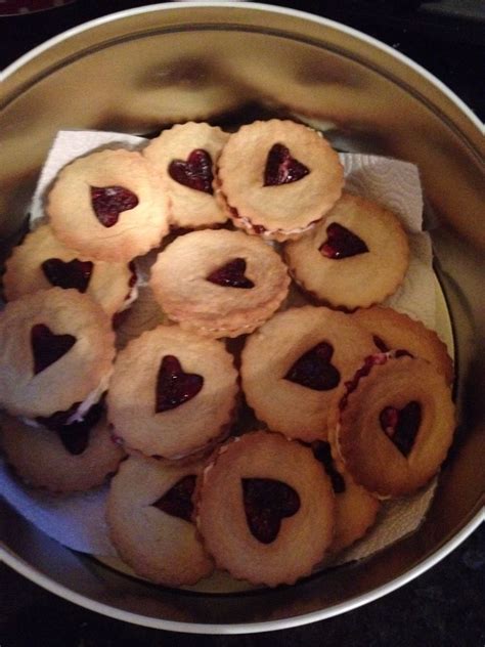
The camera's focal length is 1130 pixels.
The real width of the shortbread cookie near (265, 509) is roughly 0.064 metres.
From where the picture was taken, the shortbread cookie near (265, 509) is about 0.475 metres away.
